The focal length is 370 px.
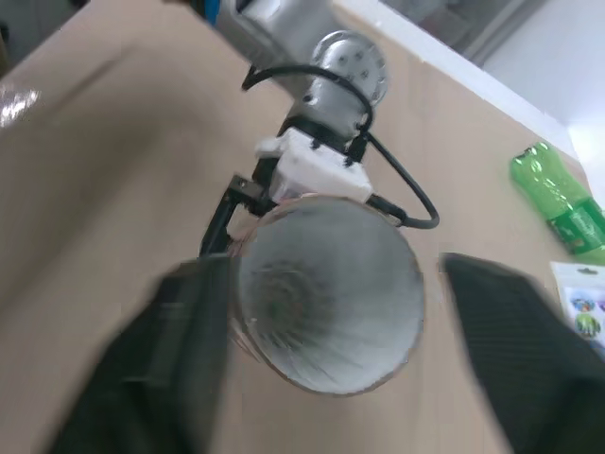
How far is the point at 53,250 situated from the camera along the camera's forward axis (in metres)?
0.240

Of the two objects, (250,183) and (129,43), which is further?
(129,43)

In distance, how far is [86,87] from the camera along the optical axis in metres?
0.308

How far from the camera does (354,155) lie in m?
0.254

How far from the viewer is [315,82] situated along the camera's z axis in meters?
0.244

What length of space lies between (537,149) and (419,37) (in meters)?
0.294

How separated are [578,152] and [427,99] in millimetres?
400

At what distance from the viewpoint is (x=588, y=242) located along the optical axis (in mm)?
505

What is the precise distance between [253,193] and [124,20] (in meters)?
0.268

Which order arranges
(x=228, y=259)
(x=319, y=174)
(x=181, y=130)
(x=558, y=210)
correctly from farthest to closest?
1. (x=558, y=210)
2. (x=181, y=130)
3. (x=319, y=174)
4. (x=228, y=259)

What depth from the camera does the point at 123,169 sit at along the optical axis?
0.943ft

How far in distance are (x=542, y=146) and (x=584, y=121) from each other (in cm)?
31.8

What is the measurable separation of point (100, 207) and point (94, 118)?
0.083m

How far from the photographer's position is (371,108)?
253 mm

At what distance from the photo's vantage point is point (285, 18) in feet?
0.784

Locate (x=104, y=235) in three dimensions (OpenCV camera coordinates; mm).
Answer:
(-138, 4, 258)

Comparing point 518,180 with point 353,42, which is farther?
point 518,180

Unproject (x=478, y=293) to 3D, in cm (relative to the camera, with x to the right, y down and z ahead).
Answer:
(4.0, 1.5, 8.4)

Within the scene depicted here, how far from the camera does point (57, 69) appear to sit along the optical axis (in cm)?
30.4

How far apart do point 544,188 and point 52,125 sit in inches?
23.45

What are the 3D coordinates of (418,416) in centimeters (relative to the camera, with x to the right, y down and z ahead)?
(9.3, 15.0, 29.6)

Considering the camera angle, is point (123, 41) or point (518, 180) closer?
point (123, 41)

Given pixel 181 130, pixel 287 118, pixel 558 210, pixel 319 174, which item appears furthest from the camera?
pixel 558 210
